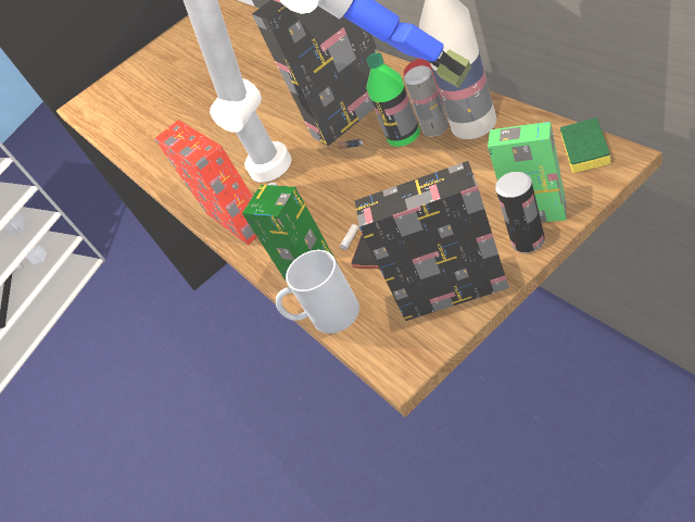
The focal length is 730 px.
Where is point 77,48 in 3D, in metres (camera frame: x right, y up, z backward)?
(-0.762, 0.599, -2.064)

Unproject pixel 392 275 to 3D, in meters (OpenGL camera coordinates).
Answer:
(0.066, -0.022, -1.075)

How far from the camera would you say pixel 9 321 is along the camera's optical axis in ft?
8.86

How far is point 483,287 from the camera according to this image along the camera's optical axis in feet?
3.66

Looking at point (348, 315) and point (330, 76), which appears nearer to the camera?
point (348, 315)

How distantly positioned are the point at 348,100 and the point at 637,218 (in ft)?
2.17

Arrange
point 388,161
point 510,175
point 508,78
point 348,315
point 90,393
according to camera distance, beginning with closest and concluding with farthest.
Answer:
point 510,175 → point 348,315 → point 388,161 → point 508,78 → point 90,393

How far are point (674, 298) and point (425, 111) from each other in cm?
74.6

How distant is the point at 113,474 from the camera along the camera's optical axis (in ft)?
7.38

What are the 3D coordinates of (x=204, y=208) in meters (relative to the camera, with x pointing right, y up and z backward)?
(-0.291, 0.107, -1.488)

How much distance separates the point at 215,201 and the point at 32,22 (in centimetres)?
101.2

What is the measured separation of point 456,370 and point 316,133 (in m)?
0.87

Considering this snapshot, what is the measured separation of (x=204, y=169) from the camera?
1.28m

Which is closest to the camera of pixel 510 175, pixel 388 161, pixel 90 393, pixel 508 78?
pixel 510 175

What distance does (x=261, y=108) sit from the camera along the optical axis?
67.70 inches

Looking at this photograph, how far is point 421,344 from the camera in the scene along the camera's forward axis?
3.653 ft

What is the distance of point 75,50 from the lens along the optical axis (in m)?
2.06

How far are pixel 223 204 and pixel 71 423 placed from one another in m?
1.47

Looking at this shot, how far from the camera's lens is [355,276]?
1.25 metres

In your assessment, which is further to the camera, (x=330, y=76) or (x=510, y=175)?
(x=330, y=76)

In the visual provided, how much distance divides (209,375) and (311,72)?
126.6cm

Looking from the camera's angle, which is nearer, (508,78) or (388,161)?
(388,161)

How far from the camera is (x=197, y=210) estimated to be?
1.54 metres
